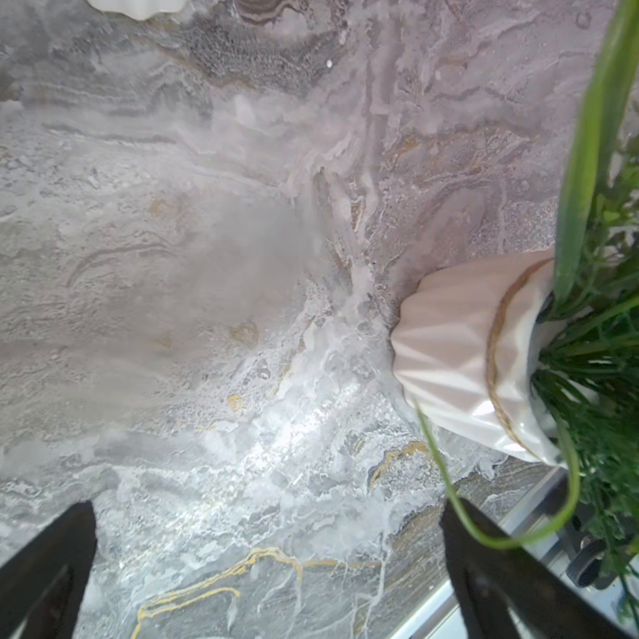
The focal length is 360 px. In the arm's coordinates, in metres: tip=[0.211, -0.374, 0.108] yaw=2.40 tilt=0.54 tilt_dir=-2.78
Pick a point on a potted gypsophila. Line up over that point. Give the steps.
Potted gypsophila: at (603, 355)
Going straight down, the gripper lands at: (224, 418)
Offset right in the picture ≈ 0.124 m
Offset up in the picture ≈ 0.036 m
Picture right, in the arm's axes = (cos(yaw), sin(yaw)) = (cos(2.40), sin(2.40)) = (-0.737, 0.675)
Picture up, in the arm's axes = (-sin(yaw), cos(yaw)) = (-0.675, -0.737)
Move = offset right * picture right + offset up * picture up = 0.124 * (-0.737, 0.675) + 0.036 * (-0.675, -0.737) = (-0.116, 0.057) m
Target = tip + move = (0.211, -0.374) + (-0.116, 0.057) = (0.095, -0.317) m
Length of the move = sqrt((-0.116)^2 + 0.057^2) = 0.129 m
Lined up to begin with (within 0.02 m)? 0.129 >= 0.02, so no
